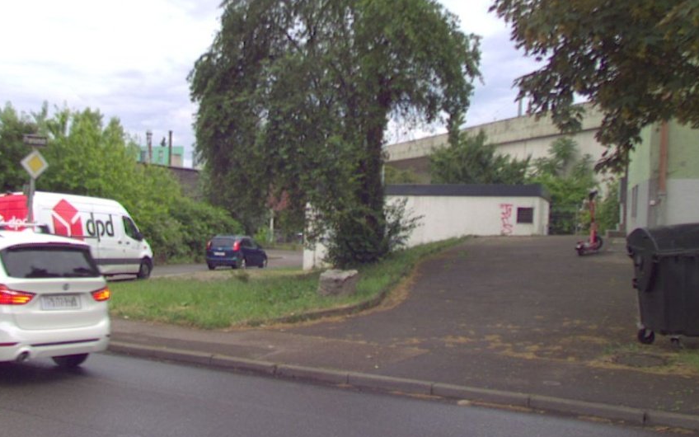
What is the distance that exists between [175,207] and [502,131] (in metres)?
29.3

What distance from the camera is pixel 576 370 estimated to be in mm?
9125

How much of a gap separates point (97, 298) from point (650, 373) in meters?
5.68

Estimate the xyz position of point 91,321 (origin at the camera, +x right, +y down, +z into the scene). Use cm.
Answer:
(-257, 101, 795)

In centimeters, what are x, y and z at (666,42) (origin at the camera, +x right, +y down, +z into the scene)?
(276, -151, 769)

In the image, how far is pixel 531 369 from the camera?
30.1 ft

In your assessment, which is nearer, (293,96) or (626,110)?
(626,110)

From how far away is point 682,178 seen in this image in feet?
52.1

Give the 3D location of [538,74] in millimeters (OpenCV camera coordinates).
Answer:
(1964, -1478, 9038)

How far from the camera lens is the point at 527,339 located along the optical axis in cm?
1105

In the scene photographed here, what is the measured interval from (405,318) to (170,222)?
3364 centimetres

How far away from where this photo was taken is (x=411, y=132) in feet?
71.4

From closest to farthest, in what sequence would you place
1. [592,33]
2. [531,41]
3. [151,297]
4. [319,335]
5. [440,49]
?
[592,33]
[151,297]
[531,41]
[319,335]
[440,49]

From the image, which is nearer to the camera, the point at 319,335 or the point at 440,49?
the point at 319,335

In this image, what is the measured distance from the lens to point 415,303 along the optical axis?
13741 mm

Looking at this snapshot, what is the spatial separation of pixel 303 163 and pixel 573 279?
5.15 meters

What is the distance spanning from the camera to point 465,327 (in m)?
11.9

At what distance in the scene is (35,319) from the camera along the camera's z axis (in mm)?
7551

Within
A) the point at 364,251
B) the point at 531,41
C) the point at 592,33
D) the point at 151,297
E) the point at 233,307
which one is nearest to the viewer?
the point at 592,33

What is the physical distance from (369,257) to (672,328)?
8.77m

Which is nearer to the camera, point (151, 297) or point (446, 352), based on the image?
point (151, 297)

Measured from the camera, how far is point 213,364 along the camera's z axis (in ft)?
32.5

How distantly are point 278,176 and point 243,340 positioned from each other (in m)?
5.11
